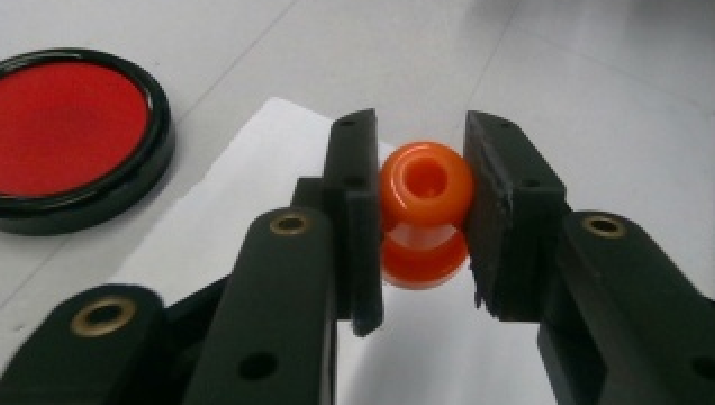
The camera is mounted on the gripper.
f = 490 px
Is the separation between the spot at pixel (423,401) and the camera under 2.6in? No.
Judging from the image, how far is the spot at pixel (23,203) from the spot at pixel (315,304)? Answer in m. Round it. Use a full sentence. As the crow flies, the spot at pixel (23,203) to the spot at pixel (315,304) is 0.12m.
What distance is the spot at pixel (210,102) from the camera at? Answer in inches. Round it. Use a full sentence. Seen from the camera, the spot at pixel (210,102) lies at a depth of 7in.
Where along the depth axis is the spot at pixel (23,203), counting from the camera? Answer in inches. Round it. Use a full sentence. Along the camera's viewing axis, the spot at pixel (23,203) is 6in out.
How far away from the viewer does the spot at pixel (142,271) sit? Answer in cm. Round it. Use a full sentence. From the lens, the spot at pixel (142,271) is about 15cm away.
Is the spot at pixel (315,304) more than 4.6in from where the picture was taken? No.
